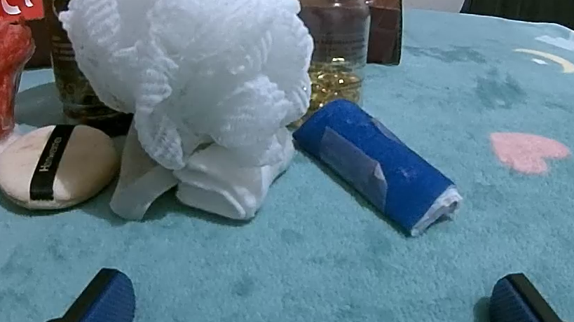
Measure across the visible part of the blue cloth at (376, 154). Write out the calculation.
Actual span ≈ 2.5 cm
Opposite edges: (352, 186), (393, 134)
Span in the image = √((393 - 352)² + (186 - 134)²) = 66 px
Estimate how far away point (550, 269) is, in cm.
12.2
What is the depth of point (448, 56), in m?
0.327
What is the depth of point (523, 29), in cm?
47.5
